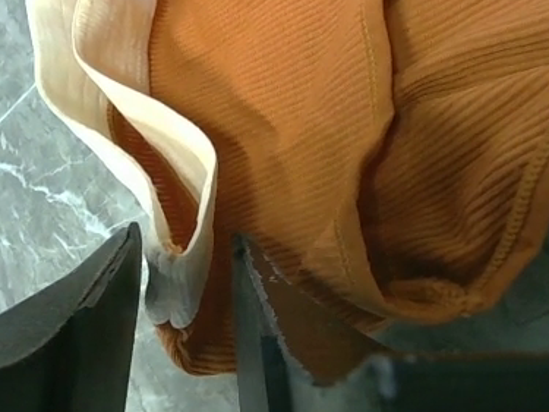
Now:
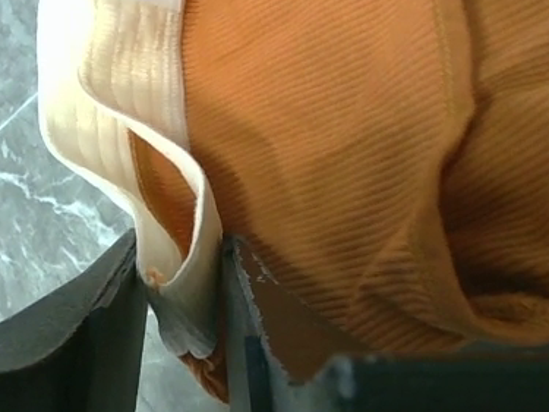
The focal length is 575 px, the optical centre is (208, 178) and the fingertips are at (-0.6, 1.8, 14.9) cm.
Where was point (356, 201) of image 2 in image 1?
[301, 196]
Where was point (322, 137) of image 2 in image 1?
[277, 137]
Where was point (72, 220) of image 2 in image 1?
[62, 208]
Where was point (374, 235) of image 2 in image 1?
[311, 227]
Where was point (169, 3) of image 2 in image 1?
[146, 7]
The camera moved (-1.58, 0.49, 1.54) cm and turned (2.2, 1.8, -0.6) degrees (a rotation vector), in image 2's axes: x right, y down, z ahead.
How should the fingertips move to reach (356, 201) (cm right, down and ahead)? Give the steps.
Match in image 1: (301, 196)
Lens distortion: small
Without the rotation = (301, 196) rotated by (-2.2, -1.8, 0.6) degrees = (282, 219)
Shift in x = 282 - 356 = -74 px
Pixels from centre = 282 - 208 = 74 px
Depth = (focal length · move right - pixels from centre · move ahead) / shift = (575 · (-1.58) - 74 · 1.54) / (-74) = (-908.5 - 113.96) / (-74) = -1022.46 / (-74) = 13.8 cm
Right of the camera = (x - centre x) · depth / focal length = (356 - 208) · 13.8 / 575 = 3.6 cm
Down from the camera = (y - centre y) · depth / focal length = (201 - 178) · 13.8 / 575 = 0.6 cm
Offset = (right, down, depth) - fingertips = (3.6, 0.6, 13.8) - (-0.6, 1.8, 14.9) = (4.2, -1.2, -1.1) cm
If I closed now, would that point be between the fingertips? maybe
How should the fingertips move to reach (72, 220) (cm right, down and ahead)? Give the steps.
Match in image 1: (62, 208)
Lens distortion: small
Without the rotation = (62, 208) rotated by (-2.2, -1.8, 0.6) degrees = (42, 229)
Shift in x = 42 - 72 = -30 px
Pixels from centre = 42 - 208 = -166 px
Depth = (focal length · move right - pixels from centre · move ahead) / shift = (575 · (-1.58) - (-166) · 1.54) / (-30) = (-908.5 - (-255.64)) / (-30) = -652.86 / (-30) = 21.8 cm
Right of the camera = (x - centre x) · depth / focal length = (72 - 208) · 21.8 / 575 = -5.2 cm
Down from the camera = (y - centre y) · depth / focal length = (220 - 178) · 21.8 / 575 = 1.6 cm
Offset = (right, down, depth) - fingertips = (-5.2, 1.6, 21.8) - (-0.6, 1.8, 14.9) = (-4.6, -0.2, 6.9) cm
If I closed now, would that point be between the fingertips? no
